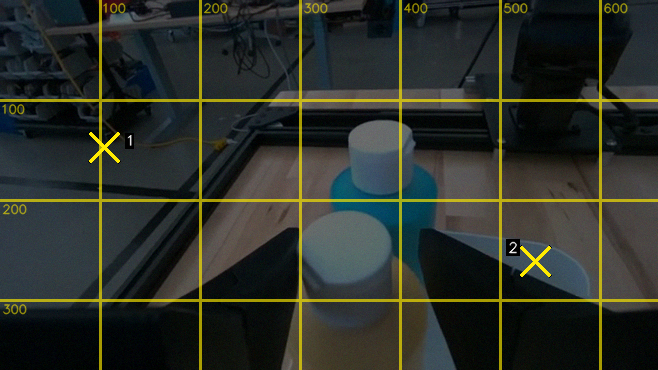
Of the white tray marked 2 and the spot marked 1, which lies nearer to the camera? the white tray marked 2
